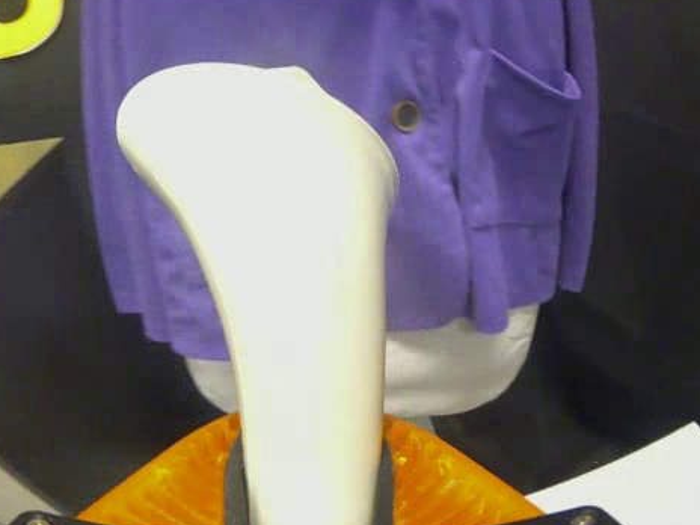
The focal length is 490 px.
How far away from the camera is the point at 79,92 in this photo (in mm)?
761

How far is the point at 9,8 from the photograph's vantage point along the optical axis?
633mm

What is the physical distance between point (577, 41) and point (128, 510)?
39.0cm

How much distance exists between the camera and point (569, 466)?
0.87 meters

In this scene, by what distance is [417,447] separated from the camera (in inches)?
4.80

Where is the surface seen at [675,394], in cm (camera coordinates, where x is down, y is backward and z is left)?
(28.7, -71.1, -57.6)

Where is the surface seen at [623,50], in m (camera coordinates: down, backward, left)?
(-0.380, -0.656, -0.466)

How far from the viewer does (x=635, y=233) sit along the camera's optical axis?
754 mm

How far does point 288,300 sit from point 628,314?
87.6 centimetres

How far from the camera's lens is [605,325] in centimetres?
87.3

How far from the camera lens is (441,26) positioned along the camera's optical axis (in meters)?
0.27

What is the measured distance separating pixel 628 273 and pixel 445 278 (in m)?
0.62

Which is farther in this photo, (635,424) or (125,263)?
(635,424)

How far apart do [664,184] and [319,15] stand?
0.66m

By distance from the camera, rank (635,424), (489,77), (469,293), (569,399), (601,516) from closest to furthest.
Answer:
(601,516) → (489,77) → (469,293) → (635,424) → (569,399)

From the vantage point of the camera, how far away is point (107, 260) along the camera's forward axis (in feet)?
1.35

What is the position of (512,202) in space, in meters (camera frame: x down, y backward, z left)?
(-0.045, -0.334, -0.115)

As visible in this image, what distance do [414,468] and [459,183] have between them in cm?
25.5

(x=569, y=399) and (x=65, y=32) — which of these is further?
(x=569, y=399)

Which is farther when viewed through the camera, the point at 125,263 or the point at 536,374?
the point at 536,374

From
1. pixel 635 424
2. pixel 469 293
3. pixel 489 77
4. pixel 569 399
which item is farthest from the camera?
pixel 569 399

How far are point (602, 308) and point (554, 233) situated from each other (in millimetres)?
629

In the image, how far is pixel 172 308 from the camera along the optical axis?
14.41 inches
